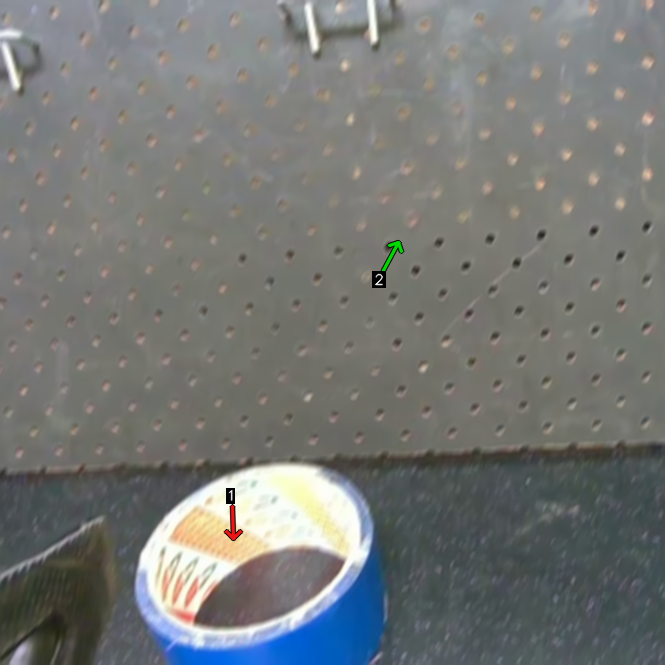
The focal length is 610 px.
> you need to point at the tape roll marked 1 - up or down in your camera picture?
Down
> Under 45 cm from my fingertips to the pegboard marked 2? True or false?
True
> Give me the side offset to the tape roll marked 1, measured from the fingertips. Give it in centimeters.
Left 7.7 cm
